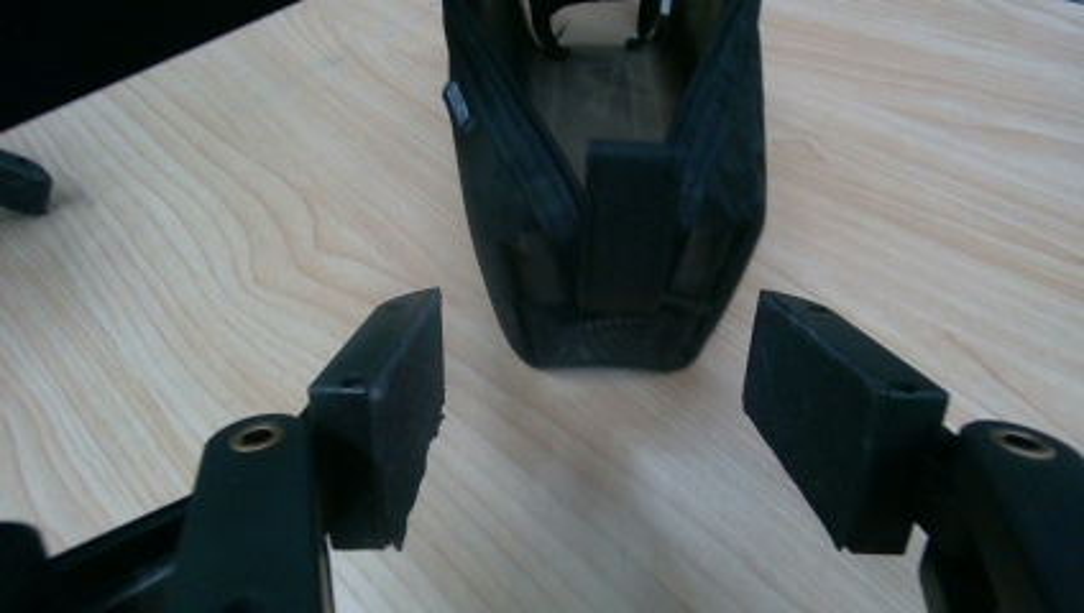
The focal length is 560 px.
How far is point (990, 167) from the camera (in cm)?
21.4
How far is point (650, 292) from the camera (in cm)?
12.6
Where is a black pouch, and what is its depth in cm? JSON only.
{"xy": [653, 226], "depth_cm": 11.5}
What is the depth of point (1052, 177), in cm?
20.9
